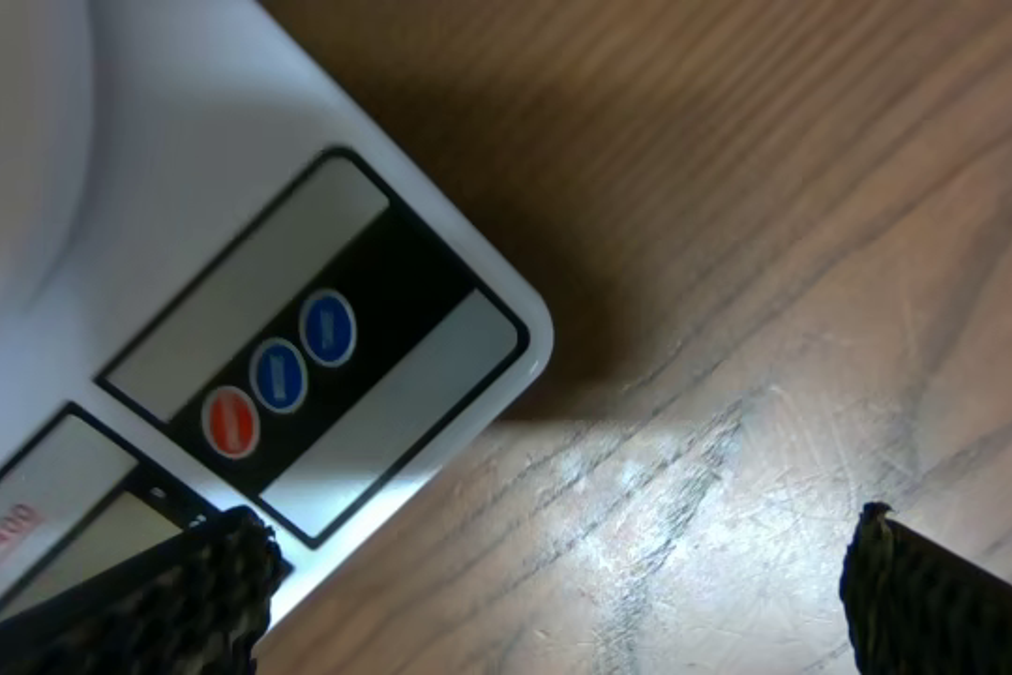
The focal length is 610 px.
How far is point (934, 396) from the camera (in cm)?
15.6
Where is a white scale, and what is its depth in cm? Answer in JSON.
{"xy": [255, 329], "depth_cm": 12.0}
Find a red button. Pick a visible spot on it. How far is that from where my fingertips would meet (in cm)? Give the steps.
Where the fingertips would meet: pixel (561, 553), depth ≈ 9.5 cm
Red button: pixel (231, 413), depth ≈ 12.3 cm
Ahead = object depth - fingertip depth = 12.3 - 9.5 = 2.8 cm
Right of the fingertips ≈ -6.7 cm
Down from the fingertips ≈ -1.8 cm
Straight-line distance = sqrt(ahead^2 + right^2 + down^2) = sqrt(2.8^2 + (-6.7)^2 + (-1.8)^2) = 7.5 cm
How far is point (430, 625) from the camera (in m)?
0.153
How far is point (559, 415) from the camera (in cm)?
14.9
